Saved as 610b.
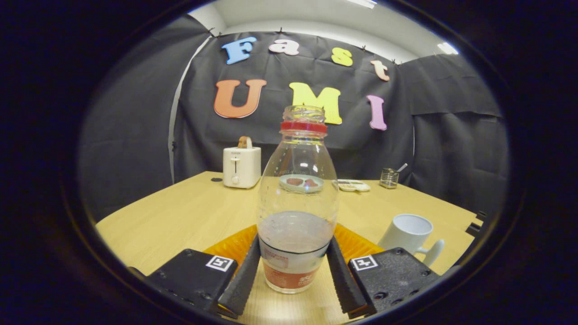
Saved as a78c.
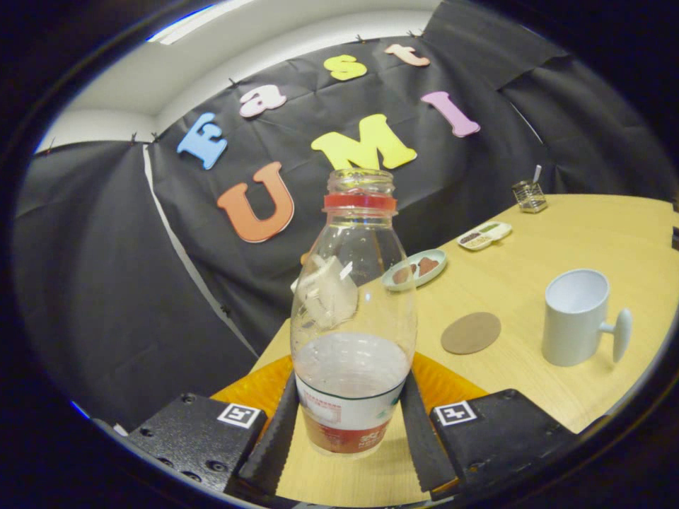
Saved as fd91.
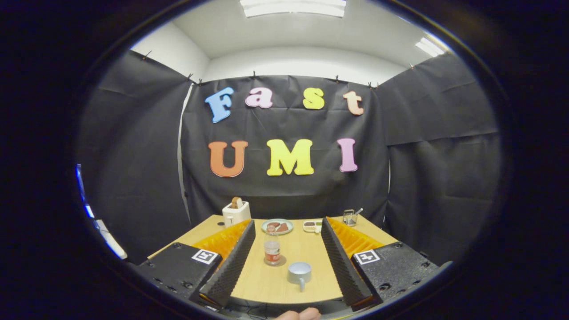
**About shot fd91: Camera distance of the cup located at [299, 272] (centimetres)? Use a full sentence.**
The distance between the lens and the cup located at [299, 272] is 33.3 centimeters.

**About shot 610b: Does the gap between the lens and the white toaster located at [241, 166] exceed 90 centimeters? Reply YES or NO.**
NO

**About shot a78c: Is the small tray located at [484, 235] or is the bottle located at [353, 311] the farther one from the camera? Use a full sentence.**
When the small tray located at [484, 235] and the bottle located at [353, 311] are compared by camera distance, the farther is the small tray.

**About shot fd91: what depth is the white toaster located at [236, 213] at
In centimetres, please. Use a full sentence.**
The white toaster located at [236, 213] has a depth from the camera of 72.8 centimeters.

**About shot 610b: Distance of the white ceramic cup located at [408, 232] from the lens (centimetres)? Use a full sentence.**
The white ceramic cup located at [408, 232] appears at a camera distance of 13.7 centimeters.

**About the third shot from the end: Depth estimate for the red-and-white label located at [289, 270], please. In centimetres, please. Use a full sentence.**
In camera coordinates, the red-and-white label located at [289, 270] has a depth of 9.7 centimeters.

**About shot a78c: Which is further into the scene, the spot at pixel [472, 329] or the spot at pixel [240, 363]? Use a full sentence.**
Seen from the camera, of the spot at pixel [472, 329] and the spot at pixel [240, 363] the further one is the spot at pixel [240, 363].

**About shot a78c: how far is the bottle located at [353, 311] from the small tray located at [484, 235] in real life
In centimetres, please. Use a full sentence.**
A string stretched from the small tray located at [484, 235] to the bottle located at [353, 311] would measure 70.9 centimeters.

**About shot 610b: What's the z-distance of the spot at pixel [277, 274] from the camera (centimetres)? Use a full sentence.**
The spot at pixel [277, 274] appears at a camera distance of 10.3 centimeters.

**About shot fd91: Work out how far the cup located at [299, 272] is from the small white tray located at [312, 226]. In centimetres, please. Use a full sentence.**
From the cup located at [299, 272] to the small white tray located at [312, 226] it is 50.4 centimeters.

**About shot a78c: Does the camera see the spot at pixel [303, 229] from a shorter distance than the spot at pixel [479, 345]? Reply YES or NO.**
NO

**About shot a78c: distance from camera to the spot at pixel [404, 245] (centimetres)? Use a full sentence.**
The distance between the lens and the spot at pixel [404, 245] is 84.4 centimeters.

